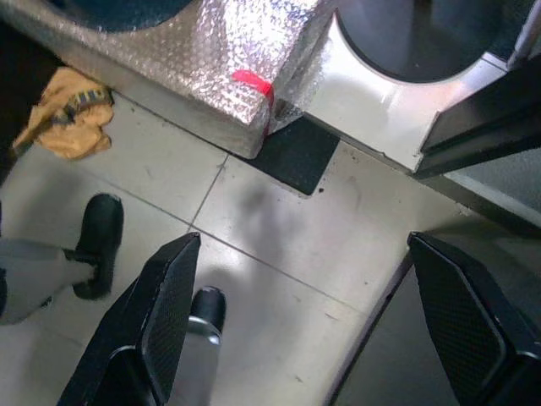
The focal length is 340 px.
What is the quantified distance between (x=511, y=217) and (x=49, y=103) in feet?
2.756

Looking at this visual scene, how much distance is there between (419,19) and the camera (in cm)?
63.8

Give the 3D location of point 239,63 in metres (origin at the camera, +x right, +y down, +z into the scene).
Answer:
(-0.036, -0.160, 0.402)

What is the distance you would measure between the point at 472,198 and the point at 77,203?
28.59 inches

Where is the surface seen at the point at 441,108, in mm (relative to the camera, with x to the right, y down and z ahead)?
(325, -173, 645)

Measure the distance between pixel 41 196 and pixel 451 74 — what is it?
0.807 m

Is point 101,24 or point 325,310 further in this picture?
point 325,310

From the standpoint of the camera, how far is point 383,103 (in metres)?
0.640

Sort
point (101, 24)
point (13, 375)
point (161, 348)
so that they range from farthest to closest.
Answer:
1. point (13, 375)
2. point (101, 24)
3. point (161, 348)

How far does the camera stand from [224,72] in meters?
0.401

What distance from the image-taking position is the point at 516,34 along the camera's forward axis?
648 millimetres

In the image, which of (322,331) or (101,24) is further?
(322,331)

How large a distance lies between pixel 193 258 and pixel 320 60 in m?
0.584

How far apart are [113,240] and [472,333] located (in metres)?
0.644

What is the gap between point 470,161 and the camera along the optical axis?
0.507 m

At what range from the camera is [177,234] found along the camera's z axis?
652 millimetres

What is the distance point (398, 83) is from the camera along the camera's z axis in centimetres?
64.3

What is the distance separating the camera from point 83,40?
0.396 metres

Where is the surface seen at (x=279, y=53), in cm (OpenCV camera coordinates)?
(1.1, -17.3, 40.4)

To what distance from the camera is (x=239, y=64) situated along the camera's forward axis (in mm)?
402

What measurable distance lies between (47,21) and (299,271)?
1.776 feet

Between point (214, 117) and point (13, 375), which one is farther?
point (13, 375)

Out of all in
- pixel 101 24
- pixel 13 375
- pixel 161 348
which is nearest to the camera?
pixel 161 348
